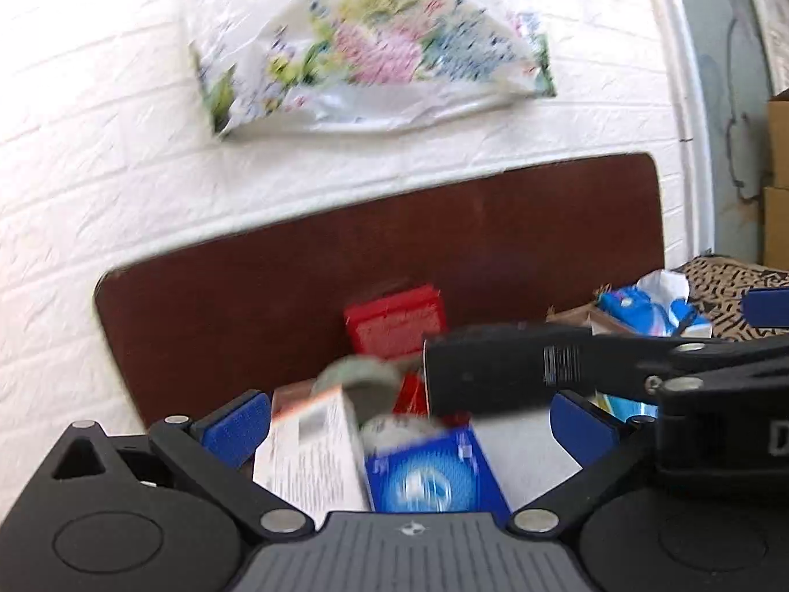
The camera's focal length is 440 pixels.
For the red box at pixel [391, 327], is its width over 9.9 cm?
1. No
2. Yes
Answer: 1.
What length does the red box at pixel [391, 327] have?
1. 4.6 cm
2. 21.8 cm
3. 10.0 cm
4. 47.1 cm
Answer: 3.
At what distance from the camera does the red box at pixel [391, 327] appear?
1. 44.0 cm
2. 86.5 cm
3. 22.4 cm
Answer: 1.
